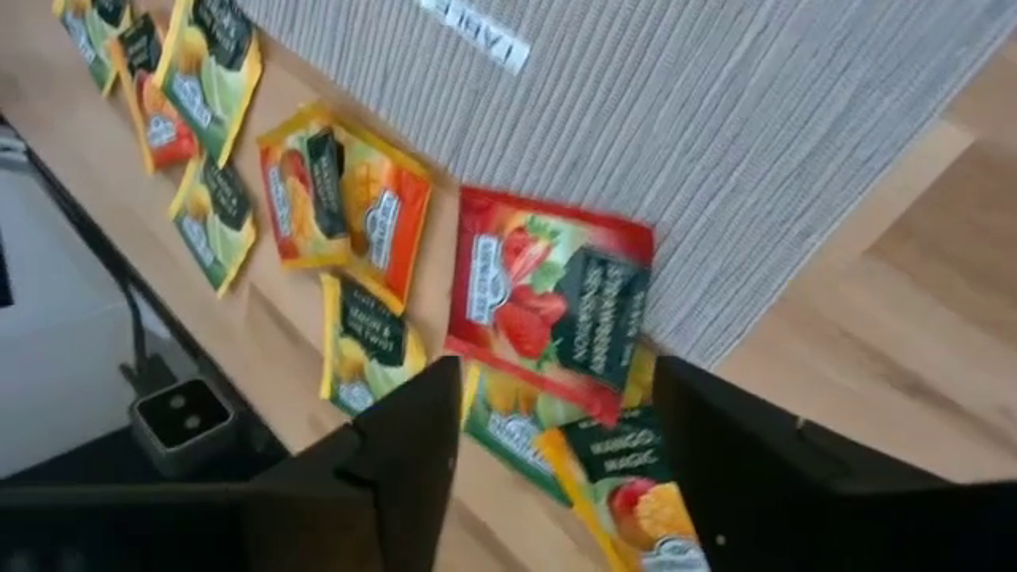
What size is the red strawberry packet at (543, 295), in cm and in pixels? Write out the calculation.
True size ≈ 6.4 cm
Opposite edges: (526, 380), (562, 205)
Size in pixels = √((562 − 526)² + (380 − 205)²) = 179 px
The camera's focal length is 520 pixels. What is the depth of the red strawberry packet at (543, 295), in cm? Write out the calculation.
Distance = focal length × true size ÷ size in pixels = 520 × 6.4 ÷ 179 = 18.6 cm
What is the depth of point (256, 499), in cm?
3.6
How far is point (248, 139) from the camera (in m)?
0.257
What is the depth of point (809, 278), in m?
0.134
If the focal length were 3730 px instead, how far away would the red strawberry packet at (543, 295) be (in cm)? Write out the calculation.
Distance = focal length × true size ÷ size in pixels = 3730 × 6.4 ÷ 179 = 133.4 cm
